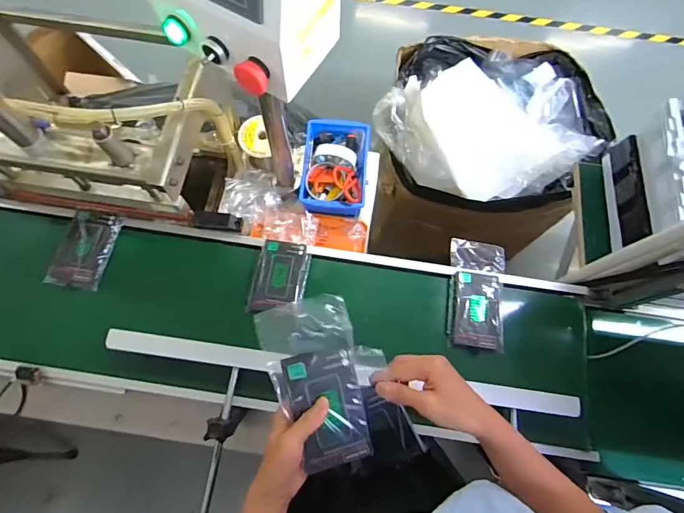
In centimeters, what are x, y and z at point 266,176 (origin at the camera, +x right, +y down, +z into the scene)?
(-16.0, -16.9, 85.7)

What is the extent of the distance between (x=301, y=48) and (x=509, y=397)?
0.594 m

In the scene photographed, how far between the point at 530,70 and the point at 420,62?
332 mm

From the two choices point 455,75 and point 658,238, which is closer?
point 658,238

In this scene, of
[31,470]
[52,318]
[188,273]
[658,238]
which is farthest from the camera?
[31,470]

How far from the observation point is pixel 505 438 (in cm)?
43.0

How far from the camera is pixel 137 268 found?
2.588 ft

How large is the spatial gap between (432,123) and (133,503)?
147.9 cm

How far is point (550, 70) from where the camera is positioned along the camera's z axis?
1165 millimetres

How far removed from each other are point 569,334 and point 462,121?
58.5 centimetres

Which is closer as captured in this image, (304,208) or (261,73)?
(261,73)

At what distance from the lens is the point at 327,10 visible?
45.4 centimetres

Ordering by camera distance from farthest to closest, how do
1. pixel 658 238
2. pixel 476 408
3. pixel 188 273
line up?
pixel 188 273, pixel 658 238, pixel 476 408

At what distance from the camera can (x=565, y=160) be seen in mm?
1051

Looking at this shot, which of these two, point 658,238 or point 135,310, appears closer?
point 658,238

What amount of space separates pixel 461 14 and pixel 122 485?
7.808 ft

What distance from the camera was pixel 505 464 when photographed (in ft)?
1.390

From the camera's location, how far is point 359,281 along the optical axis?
820 mm

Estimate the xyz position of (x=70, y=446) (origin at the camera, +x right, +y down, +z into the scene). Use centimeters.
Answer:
(-85.4, 59.8, 127.0)

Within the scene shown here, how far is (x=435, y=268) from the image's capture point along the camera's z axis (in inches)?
29.86

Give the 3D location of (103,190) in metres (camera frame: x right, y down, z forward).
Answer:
(-0.411, -0.114, 0.696)

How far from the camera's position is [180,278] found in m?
0.792

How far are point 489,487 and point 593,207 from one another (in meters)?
0.683
